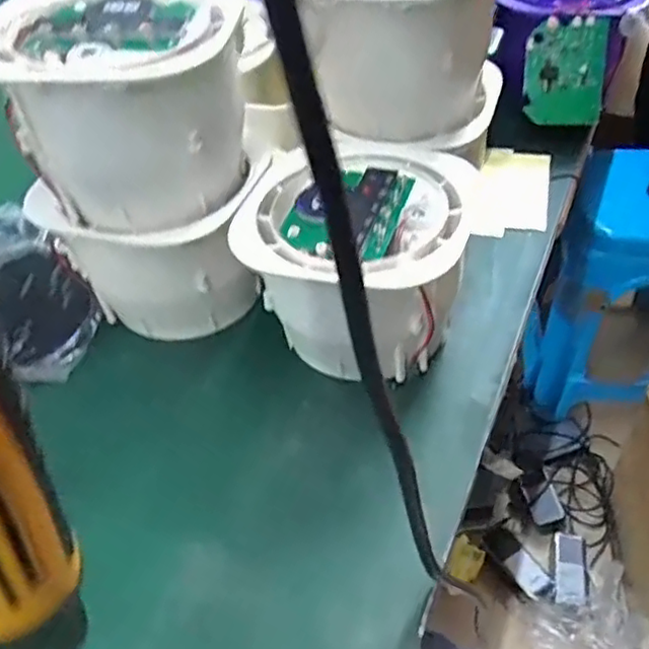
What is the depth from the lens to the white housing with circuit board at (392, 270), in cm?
42.5
